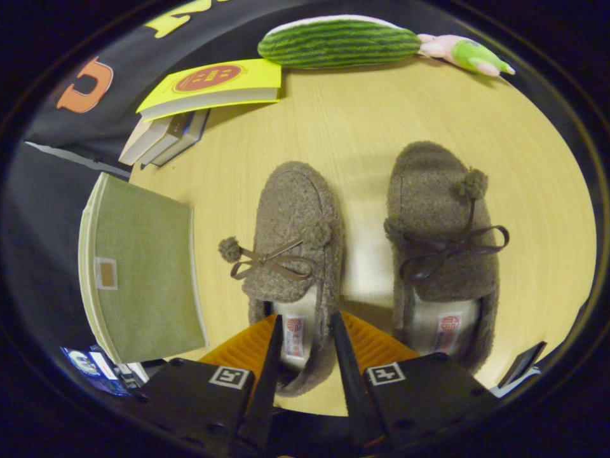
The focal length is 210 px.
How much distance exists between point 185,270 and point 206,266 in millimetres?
38

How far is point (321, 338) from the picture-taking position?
0.122m

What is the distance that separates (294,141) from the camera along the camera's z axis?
24.1 cm

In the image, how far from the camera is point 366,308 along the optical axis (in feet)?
0.537

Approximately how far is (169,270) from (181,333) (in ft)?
0.337

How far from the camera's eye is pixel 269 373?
69 millimetres

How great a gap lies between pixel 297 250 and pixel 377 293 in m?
0.084

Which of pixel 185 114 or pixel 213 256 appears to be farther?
pixel 185 114

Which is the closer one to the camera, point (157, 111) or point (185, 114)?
point (157, 111)

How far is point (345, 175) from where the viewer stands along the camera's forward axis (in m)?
0.201

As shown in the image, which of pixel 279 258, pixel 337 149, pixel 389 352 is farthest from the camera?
pixel 337 149

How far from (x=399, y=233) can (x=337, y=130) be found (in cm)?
16.7

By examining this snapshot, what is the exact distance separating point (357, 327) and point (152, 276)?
242 mm

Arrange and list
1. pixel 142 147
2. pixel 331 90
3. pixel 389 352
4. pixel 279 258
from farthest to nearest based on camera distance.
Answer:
1. pixel 142 147
2. pixel 331 90
3. pixel 279 258
4. pixel 389 352

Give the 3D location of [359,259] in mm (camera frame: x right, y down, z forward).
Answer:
(49, 31, 177)

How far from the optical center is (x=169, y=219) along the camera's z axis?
0.808 ft

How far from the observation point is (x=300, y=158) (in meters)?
0.229

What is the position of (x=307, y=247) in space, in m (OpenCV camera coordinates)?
(0.002, 0.015, 0.144)

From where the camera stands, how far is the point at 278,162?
241 mm

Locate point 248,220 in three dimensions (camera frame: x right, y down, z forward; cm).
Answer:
(-6.8, -1.2, 23.9)

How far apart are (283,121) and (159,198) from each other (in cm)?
22.0

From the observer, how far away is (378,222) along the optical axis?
17.7 cm

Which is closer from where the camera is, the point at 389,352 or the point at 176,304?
the point at 389,352
